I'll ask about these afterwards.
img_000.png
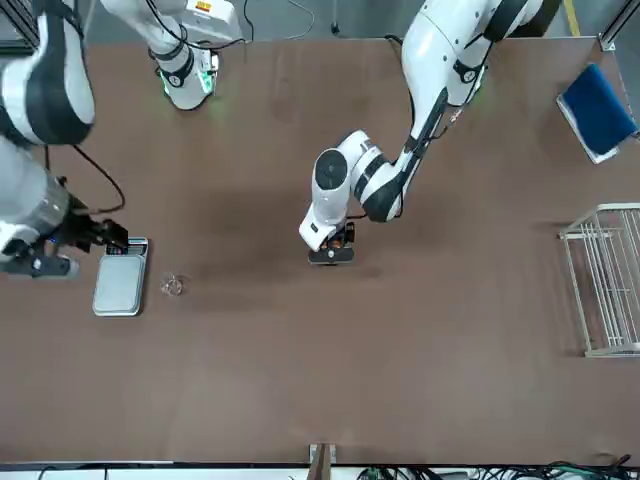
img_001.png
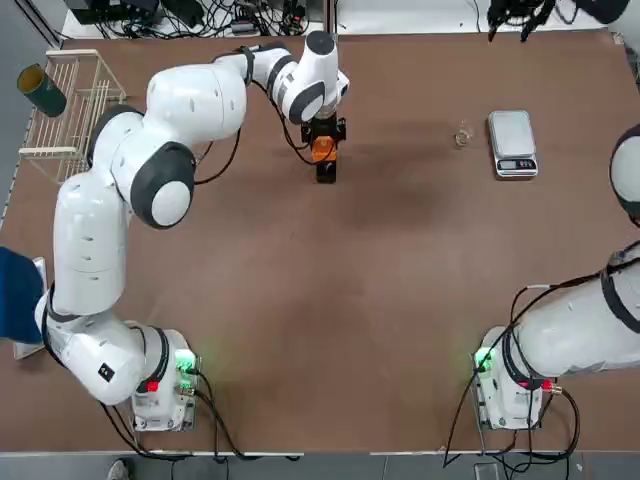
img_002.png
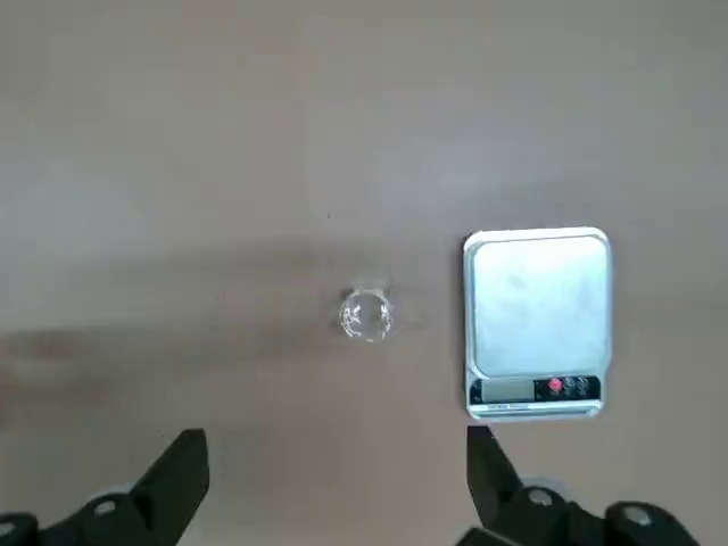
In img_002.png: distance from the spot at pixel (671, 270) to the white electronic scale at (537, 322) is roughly 6.5 in
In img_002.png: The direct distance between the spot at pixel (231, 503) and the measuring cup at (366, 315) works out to 10.7 in.
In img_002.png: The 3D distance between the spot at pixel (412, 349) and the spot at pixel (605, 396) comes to 8.7 in.
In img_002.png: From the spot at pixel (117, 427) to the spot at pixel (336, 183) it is 14.6 in.
